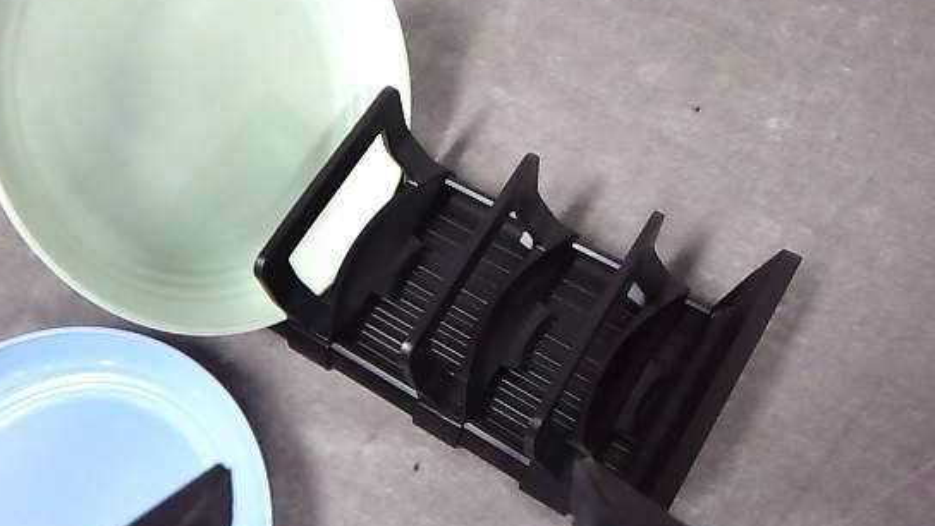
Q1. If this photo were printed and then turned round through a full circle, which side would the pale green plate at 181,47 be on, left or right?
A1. left

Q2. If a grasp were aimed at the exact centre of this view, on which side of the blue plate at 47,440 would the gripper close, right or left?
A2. right

